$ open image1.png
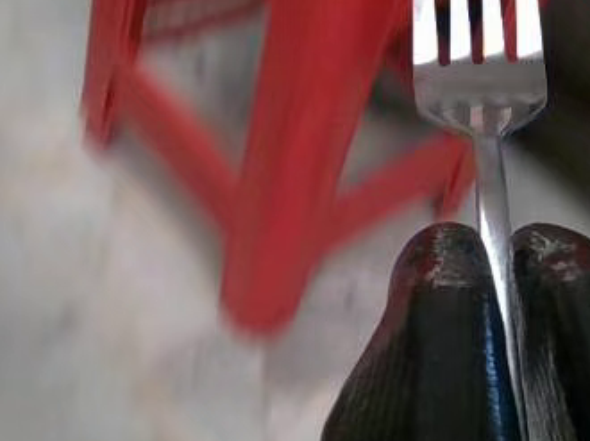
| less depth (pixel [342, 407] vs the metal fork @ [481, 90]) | pixel [342, 407] |
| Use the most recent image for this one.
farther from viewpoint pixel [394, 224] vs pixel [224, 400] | pixel [394, 224] |
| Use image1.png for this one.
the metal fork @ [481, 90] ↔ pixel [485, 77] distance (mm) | 2 |
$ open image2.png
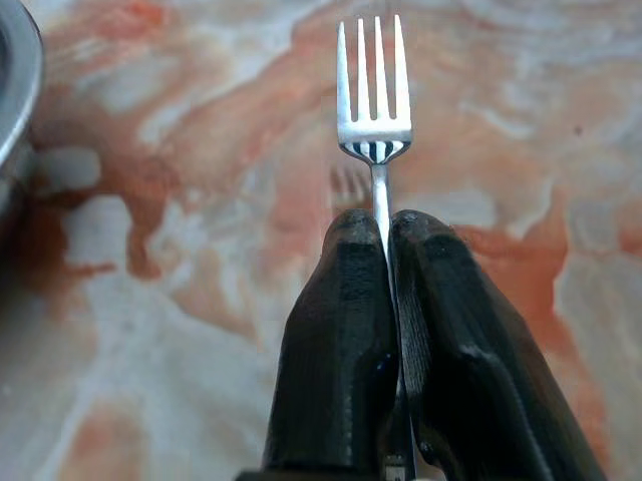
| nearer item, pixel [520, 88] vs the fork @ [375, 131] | fork @ [375, 131] |
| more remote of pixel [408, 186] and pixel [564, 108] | pixel [564, 108] |
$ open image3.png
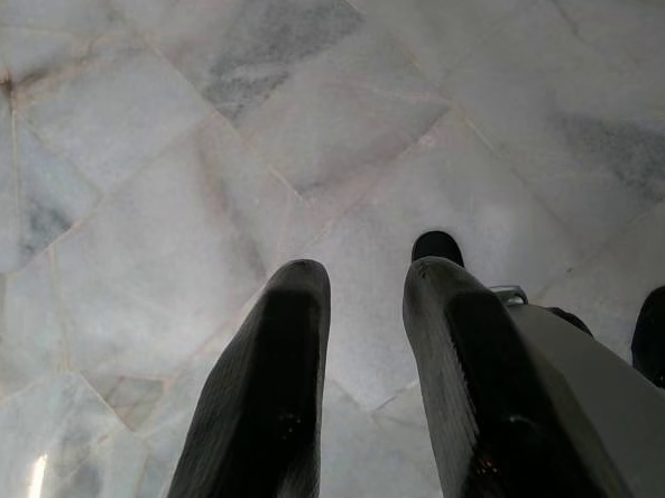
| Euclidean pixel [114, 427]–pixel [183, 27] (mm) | 633 |
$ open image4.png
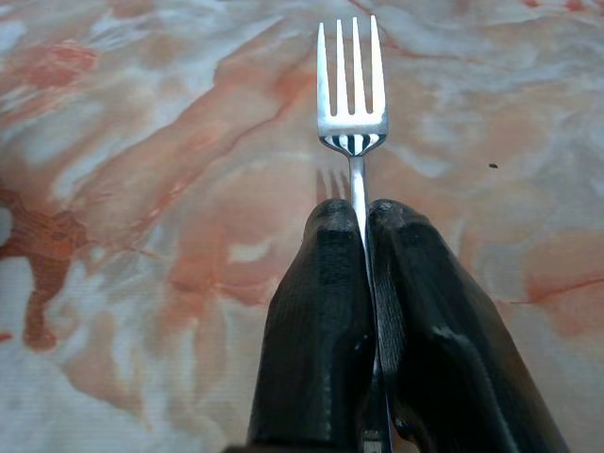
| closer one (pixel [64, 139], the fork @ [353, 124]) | fork @ [353, 124] |
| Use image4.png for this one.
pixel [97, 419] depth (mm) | 110 |
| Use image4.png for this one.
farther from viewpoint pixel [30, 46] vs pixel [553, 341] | pixel [30, 46] |
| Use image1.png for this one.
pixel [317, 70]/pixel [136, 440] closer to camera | pixel [317, 70] |
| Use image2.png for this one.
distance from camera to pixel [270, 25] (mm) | 216 |
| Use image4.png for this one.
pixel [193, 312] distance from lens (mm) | 129 |
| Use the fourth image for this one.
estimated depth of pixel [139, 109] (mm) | 198 |
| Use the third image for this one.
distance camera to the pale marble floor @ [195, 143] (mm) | 689 |
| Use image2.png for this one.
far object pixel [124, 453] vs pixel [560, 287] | pixel [560, 287] |
